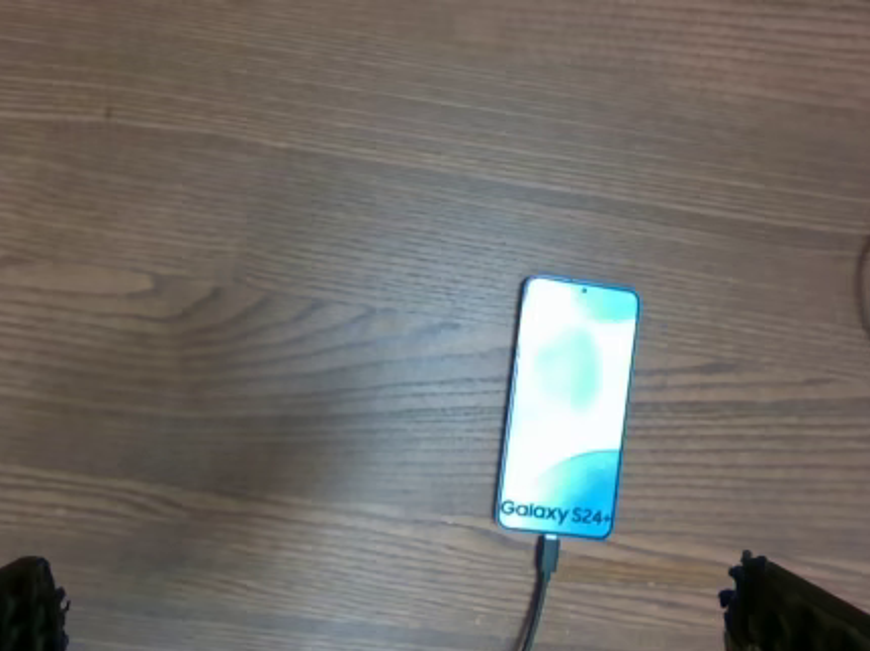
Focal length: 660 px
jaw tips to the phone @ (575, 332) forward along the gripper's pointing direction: 0.30 m
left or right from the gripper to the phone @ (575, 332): right
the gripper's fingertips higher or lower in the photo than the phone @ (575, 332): lower
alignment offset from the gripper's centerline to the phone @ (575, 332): right by 0.12 m and down by 0.09 m
